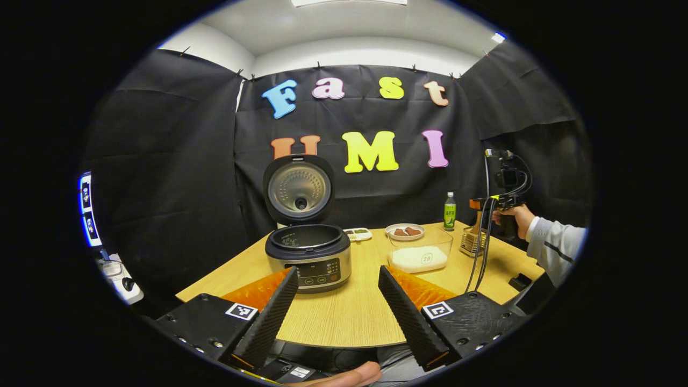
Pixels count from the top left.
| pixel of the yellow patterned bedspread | yellow patterned bedspread not visible |
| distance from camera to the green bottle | 733 millimetres |
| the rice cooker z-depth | 339 millimetres |
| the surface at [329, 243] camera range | 390 millimetres |
